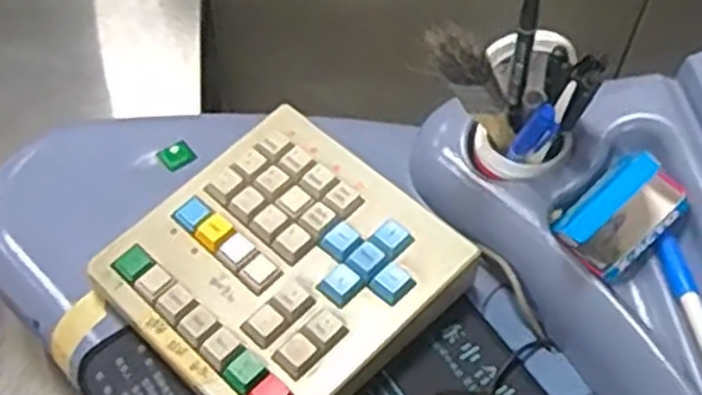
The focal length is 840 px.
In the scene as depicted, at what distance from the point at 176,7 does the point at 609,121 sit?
0.45 metres

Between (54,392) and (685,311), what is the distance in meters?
0.40

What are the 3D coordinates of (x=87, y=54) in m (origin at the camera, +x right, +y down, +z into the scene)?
(-0.234, -0.127, 0.745)

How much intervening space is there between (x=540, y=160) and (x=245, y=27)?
61.9 centimetres

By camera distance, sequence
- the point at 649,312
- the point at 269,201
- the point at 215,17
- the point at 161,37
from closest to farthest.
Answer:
the point at 649,312 → the point at 269,201 → the point at 161,37 → the point at 215,17

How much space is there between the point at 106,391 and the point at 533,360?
0.23 m

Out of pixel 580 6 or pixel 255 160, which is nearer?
pixel 255 160

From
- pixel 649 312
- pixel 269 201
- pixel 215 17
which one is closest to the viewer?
pixel 649 312

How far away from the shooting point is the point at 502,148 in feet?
1.57

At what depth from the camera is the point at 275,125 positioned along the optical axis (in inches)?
19.85

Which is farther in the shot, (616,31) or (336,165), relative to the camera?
(616,31)

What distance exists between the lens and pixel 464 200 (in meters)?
0.50

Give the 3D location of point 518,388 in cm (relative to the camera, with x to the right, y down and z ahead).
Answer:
(8.9, 10.2, 44.1)

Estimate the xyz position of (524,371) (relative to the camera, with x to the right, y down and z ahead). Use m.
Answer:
(0.092, 0.094, 0.446)

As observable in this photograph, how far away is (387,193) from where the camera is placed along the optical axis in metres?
0.47

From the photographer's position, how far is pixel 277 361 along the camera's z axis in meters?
0.42

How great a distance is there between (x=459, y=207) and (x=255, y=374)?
0.17 m

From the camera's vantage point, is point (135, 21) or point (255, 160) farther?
point (135, 21)

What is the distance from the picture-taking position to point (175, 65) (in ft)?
2.48

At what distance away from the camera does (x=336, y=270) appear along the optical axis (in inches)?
17.52

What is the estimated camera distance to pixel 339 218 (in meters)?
0.46

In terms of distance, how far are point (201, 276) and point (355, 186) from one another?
0.329ft

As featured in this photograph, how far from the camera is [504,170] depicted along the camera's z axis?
47.6cm
